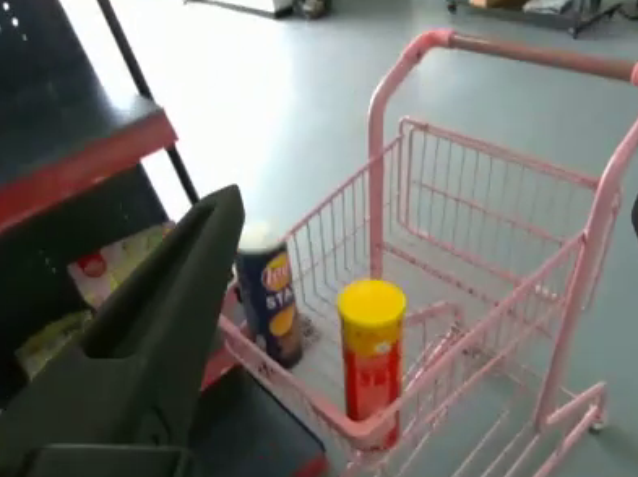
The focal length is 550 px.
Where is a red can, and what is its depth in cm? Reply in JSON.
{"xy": [369, 360], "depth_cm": 54.3}
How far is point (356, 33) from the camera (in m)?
3.436
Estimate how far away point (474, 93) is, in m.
2.671
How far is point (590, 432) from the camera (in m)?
1.259
